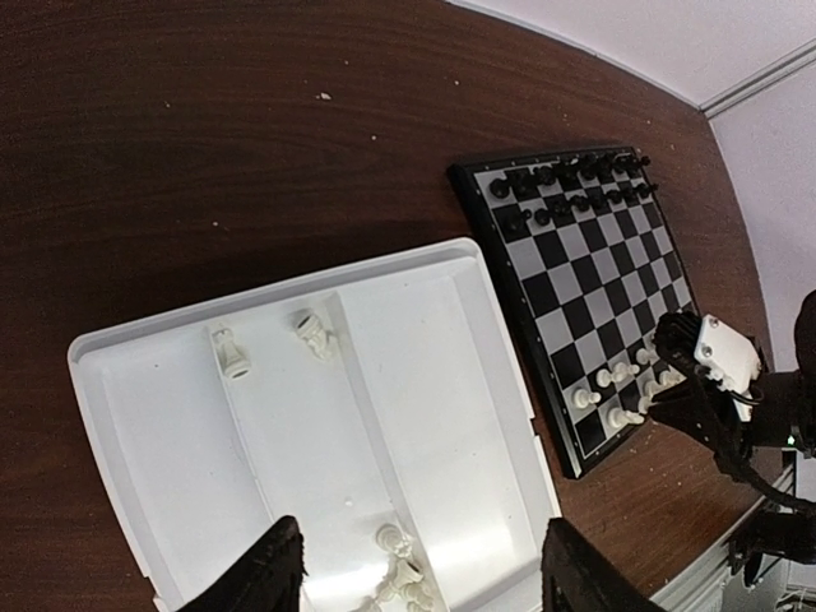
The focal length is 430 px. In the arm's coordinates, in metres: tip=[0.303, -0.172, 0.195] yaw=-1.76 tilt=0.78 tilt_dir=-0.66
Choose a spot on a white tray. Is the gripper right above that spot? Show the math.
White tray: pixel (406, 430)
Going straight down, the gripper lands at: (305, 466)
Error right in the image ≈ 0.068 m
Error up in the image ≈ 0.025 m
Image right, in the arm's axes = (cos(yaw), sin(yaw)) = (cos(-1.76), sin(-1.76)) = (-0.188, -0.982)
Image up, in the arm's axes = (-sin(yaw), cos(yaw)) = (0.982, -0.188)
Move = error right · image right + error up · image up = 0.068 · (-0.188, -0.982) + 0.025 · (0.982, -0.188) = (0.012, -0.071) m
Goal = tip + move = (0.303, -0.172) + (0.012, -0.071) = (0.315, -0.243) m
Length of the move = √(0.012² + (-0.071)²) = 0.072 m
Lined up (within 0.02 m)? 0.072 ≥ 0.02, so no
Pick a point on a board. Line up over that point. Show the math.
Board: pixel (588, 279)
Going straight down, the gripper lands at: (305, 466)
Error right in the image ≈ 0.238 m
Error up in the image ≈ 0.156 m
Image right, in the arm's axes = (cos(yaw), sin(yaw)) = (cos(-1.76), sin(-1.76)) = (-0.188, -0.982)
Image up, in the arm's axes = (-sin(yaw), cos(yaw)) = (0.982, -0.188)
Move = error right · image right + error up · image up = 0.238 · (-0.188, -0.982) + 0.156 · (0.982, -0.188) = (0.108, -0.263) m
Goal = tip + move = (0.303, -0.172) + (0.108, -0.263) = (0.411, -0.435) m
Length of the move = √(0.108² + (-0.263)²) = 0.284 m
Lined up before the move (within 0.02 m)? 0.284 ≥ 0.02, so no
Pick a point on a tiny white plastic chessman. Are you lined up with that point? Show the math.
Tiny white plastic chessman: pixel (582, 398)
Going straight down, the gripper lands at: (305, 466)
Error right in the image ≈ 0.217 m
Error up in the image ≈ 0.048 m
Image right, in the arm's axes = (cos(yaw), sin(yaw)) = (cos(-1.76), sin(-1.76)) = (-0.188, -0.982)
Image up, in the arm's axes = (-sin(yaw), cos(yaw)) = (0.982, -0.188)
Move = error right · image right + error up · image up = 0.217 · (-0.188, -0.982) + 0.048 · (0.982, -0.188) = (0.006, -0.222) m
Goal = tip + move = (0.303, -0.172) + (0.006, -0.222) = (0.309, -0.394) m
Length of the move = √(0.006² + (-0.222)²) = 0.222 m
Lined up (within 0.02 m)? 0.222 ≥ 0.02, so no
